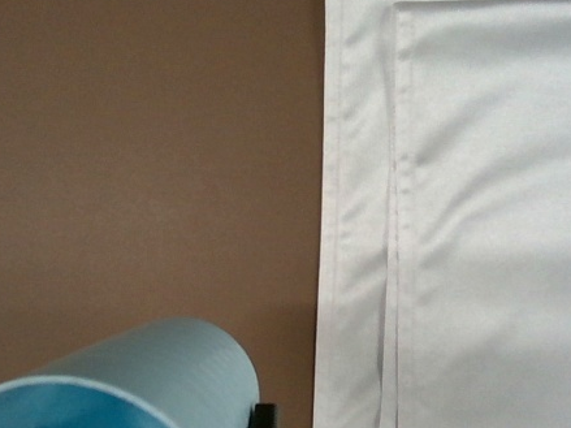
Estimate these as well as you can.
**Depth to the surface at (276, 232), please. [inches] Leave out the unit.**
13.1

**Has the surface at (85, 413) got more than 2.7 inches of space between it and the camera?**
Yes

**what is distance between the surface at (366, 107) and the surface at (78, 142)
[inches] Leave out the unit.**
7.6

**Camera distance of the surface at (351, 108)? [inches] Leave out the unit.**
13.2

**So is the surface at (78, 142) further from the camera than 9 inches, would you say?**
Yes

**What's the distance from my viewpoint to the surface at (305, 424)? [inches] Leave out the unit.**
12.7

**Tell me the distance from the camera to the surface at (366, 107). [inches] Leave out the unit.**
13.1

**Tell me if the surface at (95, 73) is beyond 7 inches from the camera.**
Yes

